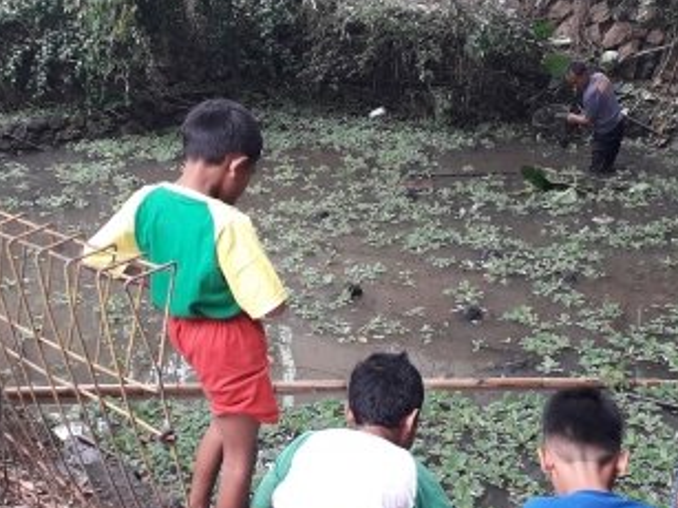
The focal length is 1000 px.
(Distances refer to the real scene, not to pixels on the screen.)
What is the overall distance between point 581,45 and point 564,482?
982 cm

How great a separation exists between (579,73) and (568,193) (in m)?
1.47

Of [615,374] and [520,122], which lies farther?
[520,122]

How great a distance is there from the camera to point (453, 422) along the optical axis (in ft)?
14.4

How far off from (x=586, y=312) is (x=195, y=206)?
3836 mm

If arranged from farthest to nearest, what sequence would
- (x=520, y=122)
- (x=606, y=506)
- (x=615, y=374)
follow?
1. (x=520, y=122)
2. (x=615, y=374)
3. (x=606, y=506)

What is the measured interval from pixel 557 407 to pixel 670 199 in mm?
6262

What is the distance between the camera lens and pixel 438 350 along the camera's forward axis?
218 inches

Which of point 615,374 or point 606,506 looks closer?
point 606,506

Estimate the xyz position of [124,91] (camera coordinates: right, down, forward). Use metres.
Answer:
(-2.41, -1.83, 11.23)

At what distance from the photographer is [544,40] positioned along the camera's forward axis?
36.8 ft

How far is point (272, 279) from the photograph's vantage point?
98.6 inches

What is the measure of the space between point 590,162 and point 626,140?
48.1 inches

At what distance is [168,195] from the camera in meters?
2.57

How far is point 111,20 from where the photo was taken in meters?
10.5

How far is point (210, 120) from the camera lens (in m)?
2.61

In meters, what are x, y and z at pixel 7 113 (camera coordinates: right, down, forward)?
(-3.77, -1.60, 11.37)

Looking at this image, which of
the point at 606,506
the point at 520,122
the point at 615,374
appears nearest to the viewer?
the point at 606,506

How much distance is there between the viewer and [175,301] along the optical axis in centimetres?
258

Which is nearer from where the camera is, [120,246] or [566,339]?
[120,246]

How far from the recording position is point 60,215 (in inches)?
329

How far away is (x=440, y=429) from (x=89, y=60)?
7.81 m

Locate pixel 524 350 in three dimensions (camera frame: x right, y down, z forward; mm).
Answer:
(997, 515, 5417)
